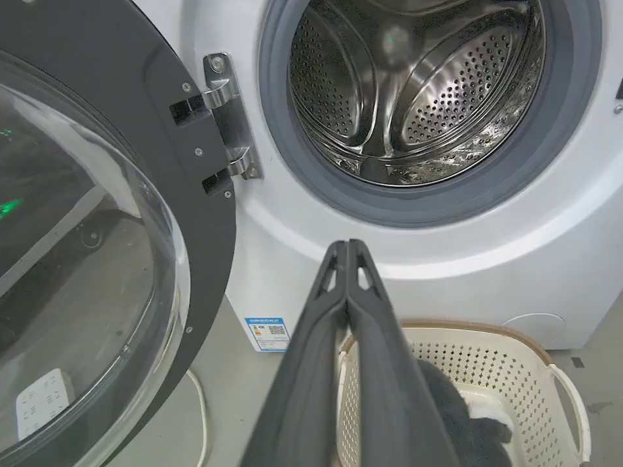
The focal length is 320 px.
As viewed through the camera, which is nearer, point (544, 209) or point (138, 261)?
point (138, 261)

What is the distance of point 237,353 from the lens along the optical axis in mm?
693

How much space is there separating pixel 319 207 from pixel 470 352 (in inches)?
13.46

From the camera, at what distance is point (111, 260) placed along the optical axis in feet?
0.992

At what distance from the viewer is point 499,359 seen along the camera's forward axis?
1.555 ft

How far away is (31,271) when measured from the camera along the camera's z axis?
10.59 inches

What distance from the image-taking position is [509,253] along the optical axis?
40.3cm

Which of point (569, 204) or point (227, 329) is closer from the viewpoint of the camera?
point (569, 204)

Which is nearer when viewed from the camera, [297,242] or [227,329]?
[297,242]

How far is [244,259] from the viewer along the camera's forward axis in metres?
0.480

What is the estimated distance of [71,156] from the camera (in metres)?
0.244

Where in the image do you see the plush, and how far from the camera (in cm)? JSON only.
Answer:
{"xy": [452, 409], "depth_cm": 41.6}

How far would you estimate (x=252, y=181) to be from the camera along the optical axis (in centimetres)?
41.1

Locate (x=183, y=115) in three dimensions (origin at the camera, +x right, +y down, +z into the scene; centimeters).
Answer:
(-11.9, -11.1, 30.6)

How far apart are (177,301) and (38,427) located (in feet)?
0.561

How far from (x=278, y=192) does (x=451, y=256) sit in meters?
0.259

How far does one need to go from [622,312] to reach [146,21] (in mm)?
892

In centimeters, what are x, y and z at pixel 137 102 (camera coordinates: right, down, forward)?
(-13.7, -10.4, 26.0)
